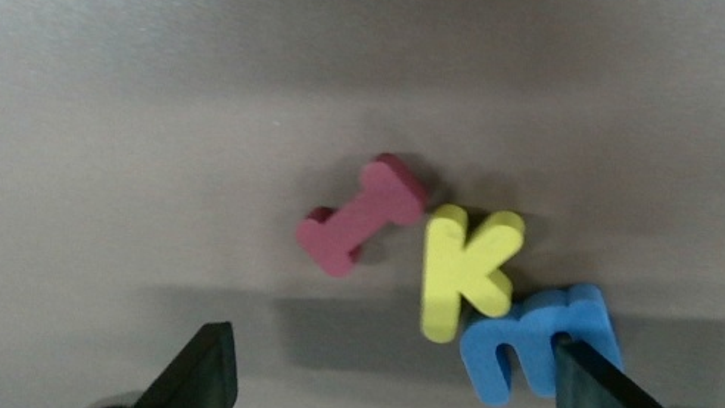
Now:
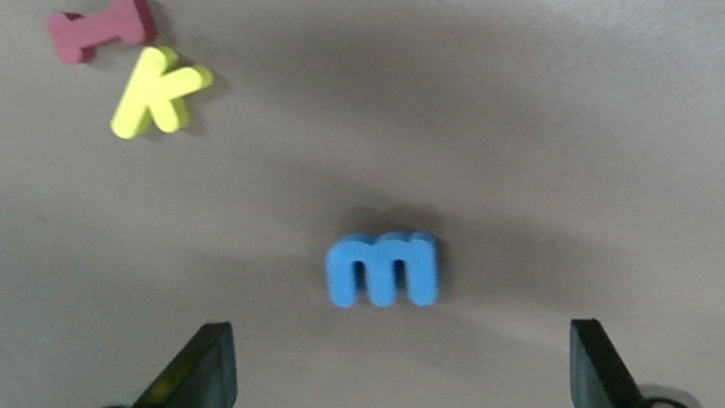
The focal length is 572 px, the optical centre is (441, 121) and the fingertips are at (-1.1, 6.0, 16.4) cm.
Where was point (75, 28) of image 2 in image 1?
[332, 230]
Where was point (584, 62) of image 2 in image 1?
out of view
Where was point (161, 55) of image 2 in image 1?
[453, 223]
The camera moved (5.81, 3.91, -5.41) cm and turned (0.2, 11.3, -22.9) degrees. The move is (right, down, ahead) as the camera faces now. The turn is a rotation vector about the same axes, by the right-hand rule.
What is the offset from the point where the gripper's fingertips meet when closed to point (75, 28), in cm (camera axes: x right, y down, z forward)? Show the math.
In image 1: (332, 230)
Lens distortion: small
With the camera's turn undone = (332, 230) rotated by (-0.2, -11.3, 22.9) degrees = (174, 162)
Parallax in y = 162 − 28 = 134 px
Pixels from centre = 162 − 121 = 41 px
Depth = (focal length × move down − pixels from centre × move ahead) ÷ parallax = (572 × 3.91 − 41 × (-5.41)) ÷ 134 = (2236.52 − (-221.81)) ÷ 134 = 2458.33 ÷ 134 = 18.3 cm
Right of the camera = (x − centre x) × depth ÷ focal length = (75 − 441) × 18.3 ÷ 572 = -11.7 cm
Down from the camera = (y − centre y) × depth ÷ focal length = (28 − 121) × 18.3 ÷ 572 = -3.0 cm
From the fingertips = (right, down, depth) − fingertips = (-11.7, -3.0, 18.3) − (-1.1, 6.0, 16.4) = (-10.6, -9.0, 1.9) cm
Between the fingers? no
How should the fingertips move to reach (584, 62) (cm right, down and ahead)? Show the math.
In image 1: out of view, so can't triangulate
Estimated depth ≈ 17.8 cm
Right of the camera = (x − centre x) × depth ÷ focal length = (584 − 441) × 17.8 ÷ 572 = 4.5 cm
Down from the camera = (y − centre y) × depth ÷ focal length = (62 − 121) × 17.8 ÷ 572 = -1.8 cm
From the fingertips = (right, down, depth) − fingertips = (4.5, -1.8, 17.8) − (-1.1, 6.0, 16.4) = (5.6, -7.8, 1.4) cm
Between the fingers? no
